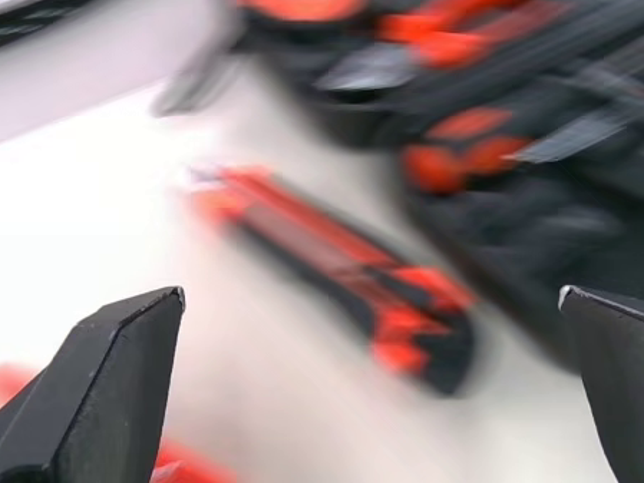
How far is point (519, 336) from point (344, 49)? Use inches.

Roughly 6.7 inches in a straight line.

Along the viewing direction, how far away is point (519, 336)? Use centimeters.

Maybe 21.5 centimeters.

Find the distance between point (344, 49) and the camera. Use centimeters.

About 29.6 centimeters.

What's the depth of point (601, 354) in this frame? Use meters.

It's 0.088 meters away.

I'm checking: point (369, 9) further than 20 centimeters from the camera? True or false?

true

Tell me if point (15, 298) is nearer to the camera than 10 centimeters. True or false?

false

